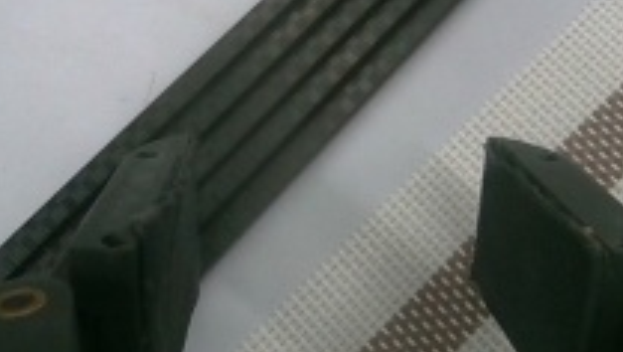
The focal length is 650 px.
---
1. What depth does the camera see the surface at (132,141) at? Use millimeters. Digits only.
116
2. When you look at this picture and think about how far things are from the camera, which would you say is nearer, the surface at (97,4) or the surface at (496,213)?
surface at (496,213)
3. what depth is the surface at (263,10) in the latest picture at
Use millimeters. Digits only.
120
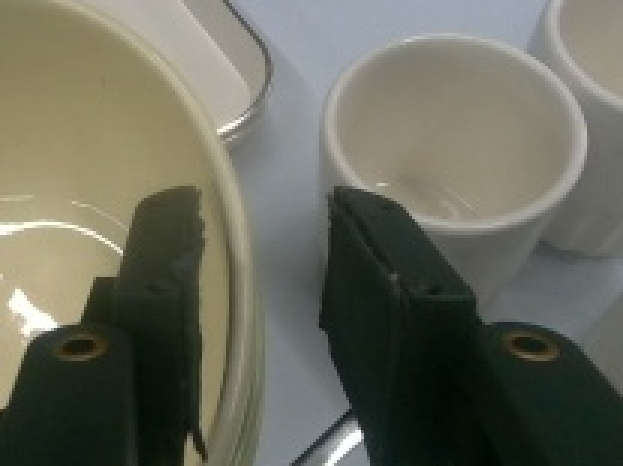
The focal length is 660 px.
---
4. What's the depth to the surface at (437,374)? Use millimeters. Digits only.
77
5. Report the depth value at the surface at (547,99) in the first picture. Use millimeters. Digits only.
120
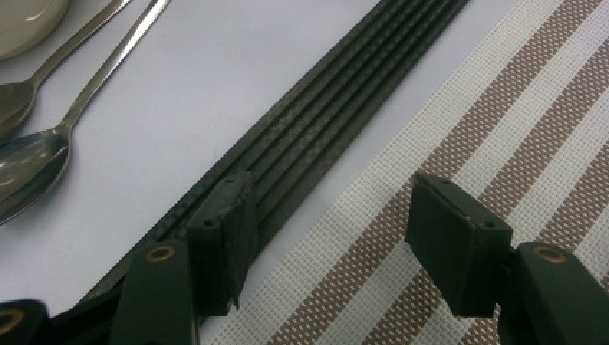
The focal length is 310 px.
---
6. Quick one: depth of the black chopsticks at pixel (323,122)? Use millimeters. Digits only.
121
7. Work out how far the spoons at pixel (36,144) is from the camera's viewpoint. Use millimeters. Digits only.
123
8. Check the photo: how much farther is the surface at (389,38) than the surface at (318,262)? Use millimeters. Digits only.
21
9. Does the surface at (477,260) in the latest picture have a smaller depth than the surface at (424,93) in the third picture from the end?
yes
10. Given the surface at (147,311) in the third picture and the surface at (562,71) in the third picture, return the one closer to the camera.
surface at (147,311) in the third picture
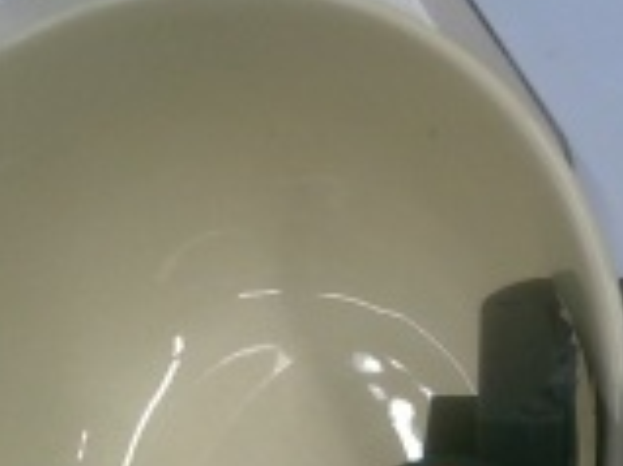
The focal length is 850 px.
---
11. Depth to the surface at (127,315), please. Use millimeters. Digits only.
138
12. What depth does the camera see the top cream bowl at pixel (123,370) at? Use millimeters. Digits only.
138
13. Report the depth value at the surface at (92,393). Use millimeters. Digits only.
135
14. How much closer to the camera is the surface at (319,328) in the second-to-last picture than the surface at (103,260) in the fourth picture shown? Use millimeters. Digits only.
31
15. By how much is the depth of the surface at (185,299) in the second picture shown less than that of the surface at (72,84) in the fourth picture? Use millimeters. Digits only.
39
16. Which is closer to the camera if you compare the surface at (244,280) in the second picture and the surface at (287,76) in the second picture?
surface at (244,280) in the second picture
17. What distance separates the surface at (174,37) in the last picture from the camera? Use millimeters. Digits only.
109
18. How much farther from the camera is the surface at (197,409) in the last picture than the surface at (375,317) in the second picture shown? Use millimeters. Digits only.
57
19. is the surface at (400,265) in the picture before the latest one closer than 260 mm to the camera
yes
